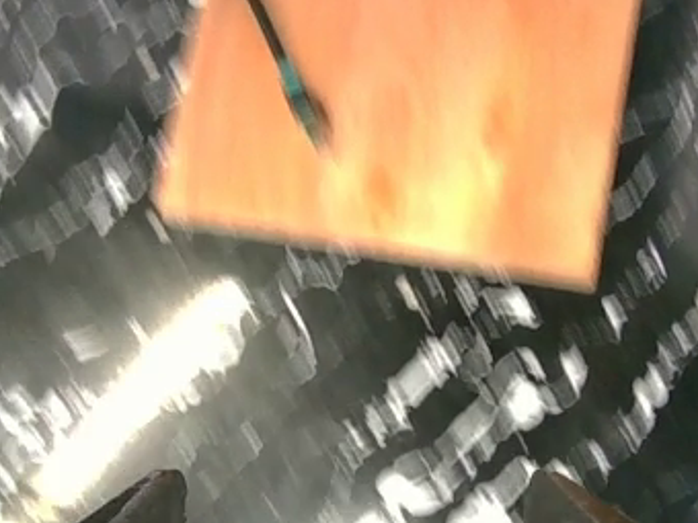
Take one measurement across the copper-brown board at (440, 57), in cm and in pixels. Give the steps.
True span: about 21.9 cm
Edge pixels: (198, 19), (622, 86)
Apparent span = sqrt((622 - 198)^2 + (86 - 19)^2) = 429 px
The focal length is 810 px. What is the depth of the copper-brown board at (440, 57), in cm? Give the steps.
Distance = focal length * true span / apparent span = 810 * 21.9 / 429 = 41.3 cm
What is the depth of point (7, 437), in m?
0.424
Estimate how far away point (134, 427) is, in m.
0.418
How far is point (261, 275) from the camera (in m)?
0.418
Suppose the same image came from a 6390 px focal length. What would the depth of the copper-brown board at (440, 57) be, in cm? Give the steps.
Distance = focal length * true span / apparent span = 6390 * 21.9 / 429 = 326.2 cm
